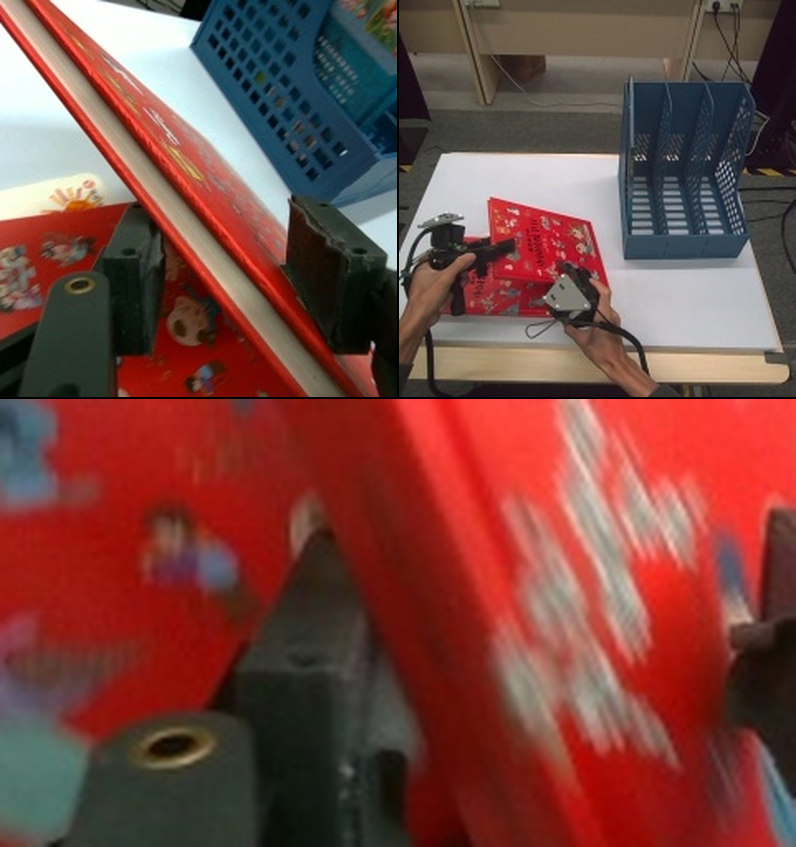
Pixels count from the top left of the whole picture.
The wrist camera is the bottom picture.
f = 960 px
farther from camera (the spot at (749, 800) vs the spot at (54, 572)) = The spot at (54, 572).
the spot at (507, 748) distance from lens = 85 mm.
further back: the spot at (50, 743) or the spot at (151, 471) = The spot at (151, 471).
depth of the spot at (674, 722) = 86 mm.
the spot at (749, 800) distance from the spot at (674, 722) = 16 mm.
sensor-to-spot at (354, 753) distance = 74 mm.
